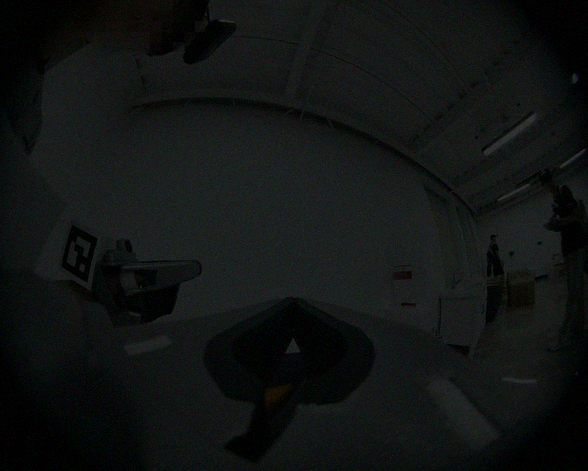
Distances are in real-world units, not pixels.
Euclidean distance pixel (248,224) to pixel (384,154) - 190.1 cm
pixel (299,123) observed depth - 124.2 cm
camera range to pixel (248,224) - 81.6 cm
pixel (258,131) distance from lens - 107.7 cm
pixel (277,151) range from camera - 104.5 cm
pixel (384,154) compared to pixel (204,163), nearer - Pixel (204,163)
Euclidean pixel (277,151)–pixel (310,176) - 34.9 cm
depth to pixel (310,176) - 104.1 cm
